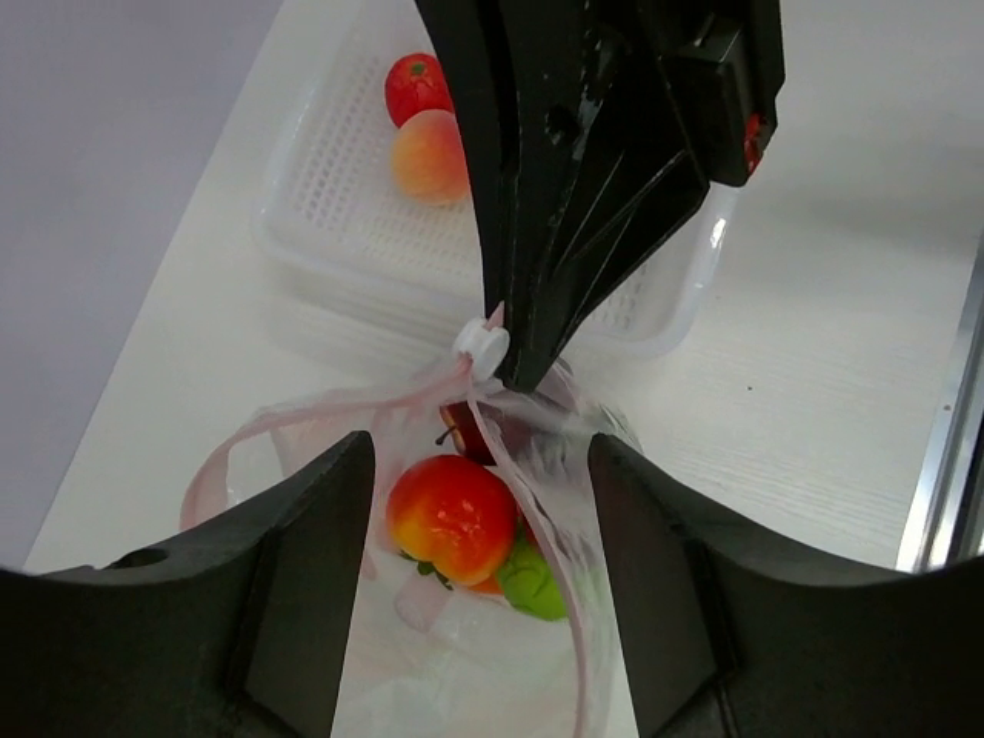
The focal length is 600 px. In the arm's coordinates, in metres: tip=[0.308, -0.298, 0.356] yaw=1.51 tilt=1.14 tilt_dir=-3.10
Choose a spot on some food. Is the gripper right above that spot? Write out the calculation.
Food: pixel (428, 165)
Where the gripper would land: (579, 511)
Error right in the image: about -0.108 m
Error up in the image: about 0.266 m
Image right, in the arm's axes = (cos(yaw), sin(yaw)) = (cos(1.51), sin(1.51)) = (0.061, 0.998)
Image up, in the arm's axes = (-sin(yaw), cos(yaw)) = (-0.998, 0.061)
Move = error right * image right + error up * image up = -0.108 * (0.061, 0.998) + 0.266 * (-0.998, 0.061) = (-0.272, -0.092) m
Target = tip + move = (0.308, -0.298) + (-0.272, -0.092) = (0.036, -0.390) m
Distance to move = sqrt((-0.272)^2 + (-0.092)^2) = 0.287 m
Lined up (within 0.02 m)? 0.287 >= 0.02, so no
